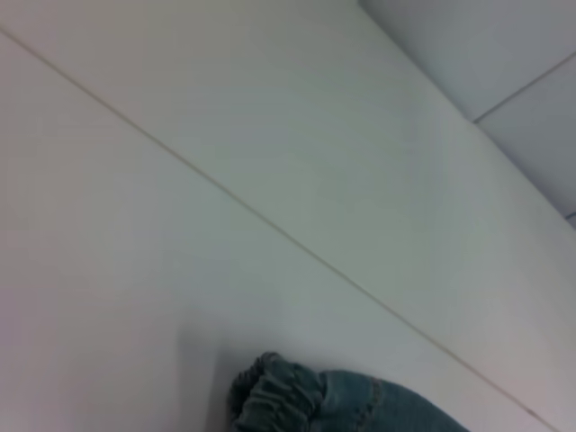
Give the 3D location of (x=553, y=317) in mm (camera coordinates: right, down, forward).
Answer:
(349, 127, 713)

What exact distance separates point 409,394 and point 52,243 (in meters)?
0.230

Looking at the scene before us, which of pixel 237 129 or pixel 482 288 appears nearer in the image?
pixel 237 129

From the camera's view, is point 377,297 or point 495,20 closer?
point 377,297

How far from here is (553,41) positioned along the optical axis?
82.7 centimetres

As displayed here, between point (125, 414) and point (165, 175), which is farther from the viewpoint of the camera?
point (165, 175)

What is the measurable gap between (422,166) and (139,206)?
1.422 ft

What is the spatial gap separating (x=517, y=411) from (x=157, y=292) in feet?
1.264

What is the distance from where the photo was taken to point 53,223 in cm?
24.5

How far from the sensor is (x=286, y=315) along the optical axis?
12.93 inches

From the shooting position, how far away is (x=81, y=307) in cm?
23.5

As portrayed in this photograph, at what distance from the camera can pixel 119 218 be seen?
0.897 feet

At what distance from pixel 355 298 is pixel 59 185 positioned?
0.220 metres

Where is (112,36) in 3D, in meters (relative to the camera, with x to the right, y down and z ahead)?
(-0.105, -0.113, 0.343)

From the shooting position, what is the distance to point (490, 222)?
728mm

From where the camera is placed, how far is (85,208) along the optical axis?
26.2 cm

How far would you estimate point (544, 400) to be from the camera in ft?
1.835
